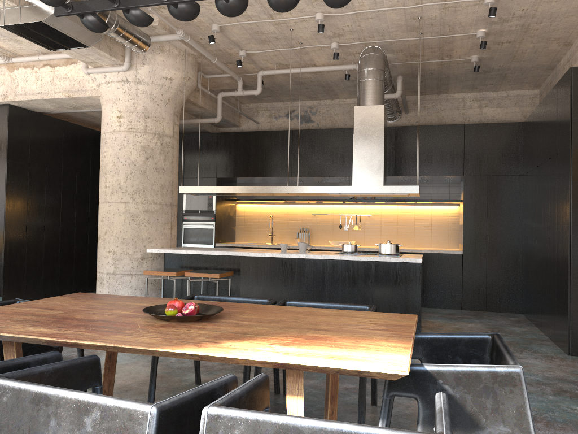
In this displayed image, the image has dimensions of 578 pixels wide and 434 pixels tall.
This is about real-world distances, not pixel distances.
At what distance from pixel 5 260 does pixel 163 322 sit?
5.99m

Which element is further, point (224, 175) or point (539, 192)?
point (224, 175)

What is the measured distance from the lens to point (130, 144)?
21.9 feet

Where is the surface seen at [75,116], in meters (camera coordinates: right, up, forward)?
(-3.78, 1.78, 8.86)

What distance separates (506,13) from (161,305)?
522 centimetres

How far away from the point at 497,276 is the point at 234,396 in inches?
286

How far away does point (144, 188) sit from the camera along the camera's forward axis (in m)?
6.71

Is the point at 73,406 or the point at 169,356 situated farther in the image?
the point at 169,356

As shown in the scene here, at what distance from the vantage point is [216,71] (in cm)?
774

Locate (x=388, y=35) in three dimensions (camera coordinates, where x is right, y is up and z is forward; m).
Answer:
(1.29, 2.36, 6.51)

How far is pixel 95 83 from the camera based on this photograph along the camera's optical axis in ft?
22.4

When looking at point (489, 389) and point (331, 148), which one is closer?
point (489, 389)

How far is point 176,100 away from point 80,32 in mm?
2300

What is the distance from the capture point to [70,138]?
28.6ft

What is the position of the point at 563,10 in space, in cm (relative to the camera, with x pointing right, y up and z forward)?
(311, 234, 568)

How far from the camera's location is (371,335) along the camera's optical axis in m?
2.39

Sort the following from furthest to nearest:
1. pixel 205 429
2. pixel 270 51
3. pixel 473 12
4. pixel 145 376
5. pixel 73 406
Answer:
1. pixel 270 51
2. pixel 473 12
3. pixel 145 376
4. pixel 73 406
5. pixel 205 429

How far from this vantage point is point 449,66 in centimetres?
768

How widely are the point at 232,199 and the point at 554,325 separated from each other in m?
6.07

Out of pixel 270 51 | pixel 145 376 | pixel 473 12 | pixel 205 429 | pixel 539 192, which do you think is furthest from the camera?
pixel 270 51

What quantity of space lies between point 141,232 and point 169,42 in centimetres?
253

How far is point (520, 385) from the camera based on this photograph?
195cm

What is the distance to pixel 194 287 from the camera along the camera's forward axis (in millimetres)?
6752
